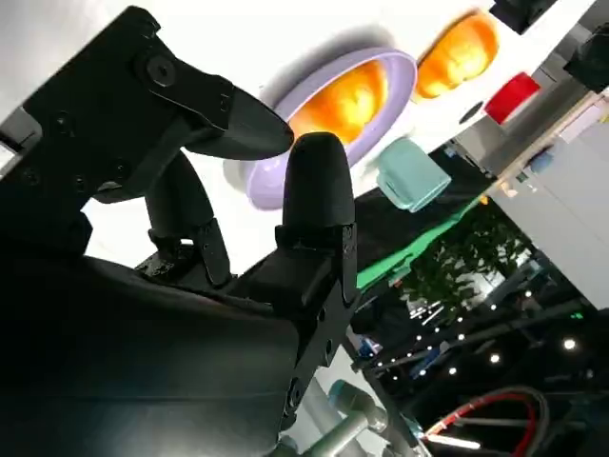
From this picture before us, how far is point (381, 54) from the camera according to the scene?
0.276m

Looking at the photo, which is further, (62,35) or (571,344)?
(571,344)

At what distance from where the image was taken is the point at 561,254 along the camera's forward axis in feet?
8.185

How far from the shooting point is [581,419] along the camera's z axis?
11.045ft

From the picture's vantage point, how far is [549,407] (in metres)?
3.669

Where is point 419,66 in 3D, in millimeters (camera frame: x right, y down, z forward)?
(120, -175, 390)

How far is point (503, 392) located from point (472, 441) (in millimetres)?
760

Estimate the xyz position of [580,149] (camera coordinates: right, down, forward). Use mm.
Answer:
(1509, -457, 2017)

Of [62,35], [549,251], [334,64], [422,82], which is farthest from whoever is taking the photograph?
[549,251]

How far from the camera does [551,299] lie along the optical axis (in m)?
3.815

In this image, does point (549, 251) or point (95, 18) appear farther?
point (549, 251)

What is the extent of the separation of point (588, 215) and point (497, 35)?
7.775 feet

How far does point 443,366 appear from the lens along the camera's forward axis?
459.3cm

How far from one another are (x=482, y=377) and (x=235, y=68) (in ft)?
16.296

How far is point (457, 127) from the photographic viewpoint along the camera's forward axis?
2.391ft

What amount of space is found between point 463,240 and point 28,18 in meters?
3.811

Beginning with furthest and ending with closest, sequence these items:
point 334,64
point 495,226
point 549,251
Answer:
point 495,226
point 549,251
point 334,64

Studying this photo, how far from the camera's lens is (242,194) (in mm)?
374

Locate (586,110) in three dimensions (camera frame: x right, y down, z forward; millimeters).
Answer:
(1317, -569, 1725)

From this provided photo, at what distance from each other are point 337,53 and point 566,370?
469.5 cm

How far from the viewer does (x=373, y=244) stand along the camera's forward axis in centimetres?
103.9

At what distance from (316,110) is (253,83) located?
5.2cm

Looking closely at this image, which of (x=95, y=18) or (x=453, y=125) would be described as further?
(x=453, y=125)
